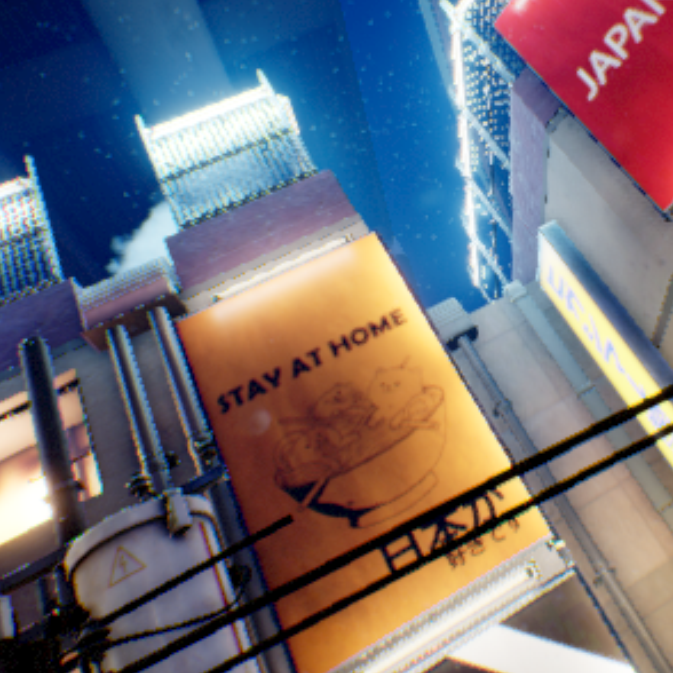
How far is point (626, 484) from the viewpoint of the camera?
11013 millimetres

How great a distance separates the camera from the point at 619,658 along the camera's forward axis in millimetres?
6765

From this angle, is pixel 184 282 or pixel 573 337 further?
pixel 573 337

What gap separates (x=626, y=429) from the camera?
11379 millimetres

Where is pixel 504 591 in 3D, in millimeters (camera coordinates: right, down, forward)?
(1660, 2394, 7283)

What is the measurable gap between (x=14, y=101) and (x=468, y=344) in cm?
1645

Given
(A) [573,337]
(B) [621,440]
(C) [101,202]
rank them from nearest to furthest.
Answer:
(B) [621,440]
(A) [573,337]
(C) [101,202]

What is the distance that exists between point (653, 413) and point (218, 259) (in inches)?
257

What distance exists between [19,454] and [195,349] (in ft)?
9.38

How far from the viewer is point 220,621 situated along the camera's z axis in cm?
305

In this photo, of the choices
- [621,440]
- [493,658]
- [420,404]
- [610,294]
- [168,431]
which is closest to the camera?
[493,658]

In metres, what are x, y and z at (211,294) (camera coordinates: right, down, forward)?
(-1.49, -0.60, 9.85)

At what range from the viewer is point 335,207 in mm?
10173

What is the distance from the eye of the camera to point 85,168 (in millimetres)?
25453

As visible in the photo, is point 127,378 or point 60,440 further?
point 127,378

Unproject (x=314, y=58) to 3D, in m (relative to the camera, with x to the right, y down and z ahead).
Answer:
(-0.73, -9.73, 25.06)

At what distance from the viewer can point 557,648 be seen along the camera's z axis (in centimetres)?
693

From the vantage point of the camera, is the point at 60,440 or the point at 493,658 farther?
the point at 493,658

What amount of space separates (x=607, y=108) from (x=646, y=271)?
88.4 inches

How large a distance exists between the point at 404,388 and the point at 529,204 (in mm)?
5334

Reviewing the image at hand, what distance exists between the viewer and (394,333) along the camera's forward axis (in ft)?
28.9

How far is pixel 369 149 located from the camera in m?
29.2

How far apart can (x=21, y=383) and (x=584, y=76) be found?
8.03m
